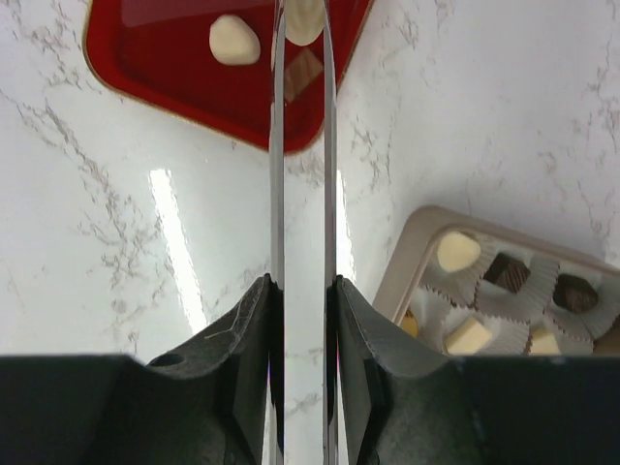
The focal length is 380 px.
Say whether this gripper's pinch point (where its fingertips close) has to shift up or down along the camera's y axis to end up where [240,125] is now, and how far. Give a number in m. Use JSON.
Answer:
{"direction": "up", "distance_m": 0.100}

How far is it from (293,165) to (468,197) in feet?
0.465

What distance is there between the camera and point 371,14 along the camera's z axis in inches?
10.28

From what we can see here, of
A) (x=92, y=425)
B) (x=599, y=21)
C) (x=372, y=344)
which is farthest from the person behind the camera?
(x=599, y=21)

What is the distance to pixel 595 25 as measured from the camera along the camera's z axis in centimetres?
26.6

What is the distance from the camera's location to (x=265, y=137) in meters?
0.279

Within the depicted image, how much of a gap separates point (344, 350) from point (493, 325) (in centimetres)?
25.7

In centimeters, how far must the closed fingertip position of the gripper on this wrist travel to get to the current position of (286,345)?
20.5

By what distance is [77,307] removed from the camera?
1.056 ft

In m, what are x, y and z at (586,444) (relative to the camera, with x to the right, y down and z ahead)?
(0.022, 0.017, 0.029)

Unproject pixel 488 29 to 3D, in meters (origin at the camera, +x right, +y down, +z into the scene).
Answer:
(0.128, -0.144, 0.265)

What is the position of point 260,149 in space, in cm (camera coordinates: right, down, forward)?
(-3.4, -5.9, 26.6)

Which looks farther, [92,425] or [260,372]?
[260,372]

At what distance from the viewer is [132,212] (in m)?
0.299

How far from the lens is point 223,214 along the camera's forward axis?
30.1 centimetres

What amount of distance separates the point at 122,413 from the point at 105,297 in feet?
1.073

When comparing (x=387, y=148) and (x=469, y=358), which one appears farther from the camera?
(x=387, y=148)

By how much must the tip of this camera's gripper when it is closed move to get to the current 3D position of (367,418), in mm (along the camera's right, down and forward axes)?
(13, 12, -81)

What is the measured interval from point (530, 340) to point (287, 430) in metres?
0.234

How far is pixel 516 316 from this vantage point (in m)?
0.304

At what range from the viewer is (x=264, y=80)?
271 millimetres

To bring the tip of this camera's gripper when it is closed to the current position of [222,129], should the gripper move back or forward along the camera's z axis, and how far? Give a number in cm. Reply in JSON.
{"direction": "forward", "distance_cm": 11.5}

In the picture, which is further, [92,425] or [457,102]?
[457,102]

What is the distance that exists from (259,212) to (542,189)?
0.744 feet

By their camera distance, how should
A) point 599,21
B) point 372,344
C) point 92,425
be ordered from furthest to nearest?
point 599,21
point 372,344
point 92,425

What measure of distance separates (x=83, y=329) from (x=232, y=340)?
0.307 m

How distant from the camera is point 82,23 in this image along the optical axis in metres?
0.259
